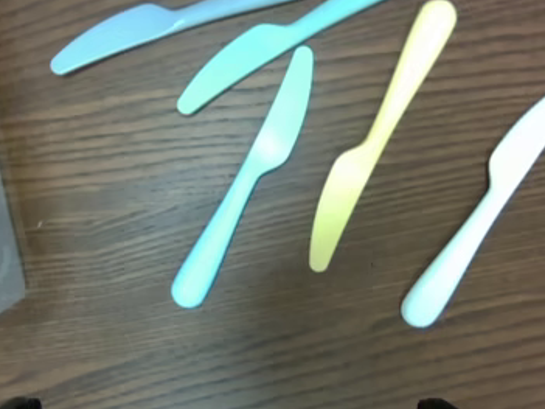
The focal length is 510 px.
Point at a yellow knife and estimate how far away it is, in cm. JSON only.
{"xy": [350, 174], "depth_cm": 30.1}
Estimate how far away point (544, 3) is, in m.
0.292
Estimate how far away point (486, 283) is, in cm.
30.8
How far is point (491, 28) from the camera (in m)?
0.295
